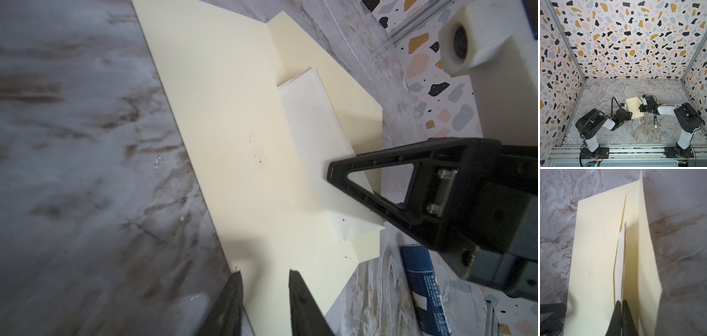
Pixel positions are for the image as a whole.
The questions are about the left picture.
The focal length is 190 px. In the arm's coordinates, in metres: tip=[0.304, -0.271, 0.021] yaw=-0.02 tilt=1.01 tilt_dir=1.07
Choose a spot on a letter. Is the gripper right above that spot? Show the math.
Letter: pixel (314, 140)
Going straight down, the gripper lands at: (251, 284)
Gap right in the image: about 0.049 m
Gap up in the image: about 0.095 m
Image right, in the arm's axes = (cos(yaw), sin(yaw)) = (cos(-0.02), sin(-0.02)) = (1.000, -0.020)
Image up, in the arm's axes = (-sin(yaw), cos(yaw)) = (0.020, 1.000)
Move = gap right * image right + gap up * image up = 0.049 * (1.000, -0.020) + 0.095 * (0.020, 1.000) = (0.051, 0.094) m
Target = tip + move = (0.304, -0.271) + (0.051, 0.094) = (0.355, -0.177) m
Distance to move = sqrt(0.051^2 + 0.094^2) = 0.107 m
Lined up (within 0.02 m)? 0.107 >= 0.02, so no
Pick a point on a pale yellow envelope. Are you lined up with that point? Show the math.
Pale yellow envelope: pixel (233, 130)
Going straight down, the gripper lands at: (251, 284)
Gap right in the image: about -0.019 m
Gap up in the image: about 0.083 m
Image right, in the arm's axes = (cos(yaw), sin(yaw)) = (cos(-0.02), sin(-0.02)) = (1.000, -0.020)
Image up, in the arm's axes = (-sin(yaw), cos(yaw)) = (0.020, 1.000)
Move = gap right * image right + gap up * image up = -0.019 * (1.000, -0.020) + 0.083 * (0.020, 1.000) = (-0.017, 0.083) m
Target = tip + move = (0.304, -0.271) + (-0.017, 0.083) = (0.287, -0.188) m
Distance to move = sqrt((-0.017)^2 + 0.083^2) = 0.085 m
Lined up (within 0.02 m)? 0.085 >= 0.02, so no
